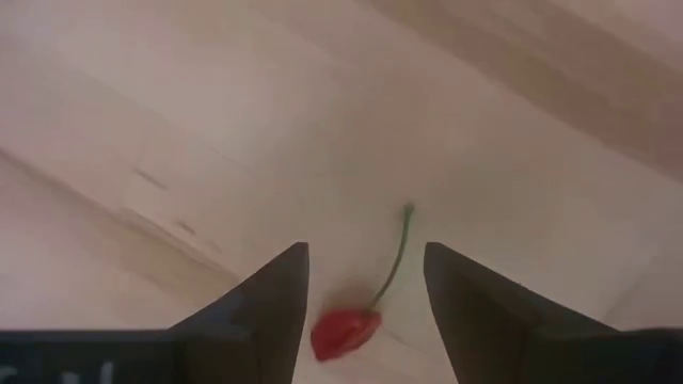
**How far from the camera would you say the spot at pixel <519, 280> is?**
12.7 centimetres

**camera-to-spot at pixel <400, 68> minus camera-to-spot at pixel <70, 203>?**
-2.6 centimetres

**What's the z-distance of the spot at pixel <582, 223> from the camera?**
12.0 centimetres

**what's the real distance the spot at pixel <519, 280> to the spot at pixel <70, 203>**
18.1 centimetres

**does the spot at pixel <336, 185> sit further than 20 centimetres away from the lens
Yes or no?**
No

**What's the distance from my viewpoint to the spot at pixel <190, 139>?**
13.0 centimetres

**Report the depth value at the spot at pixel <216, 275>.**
14.1 centimetres

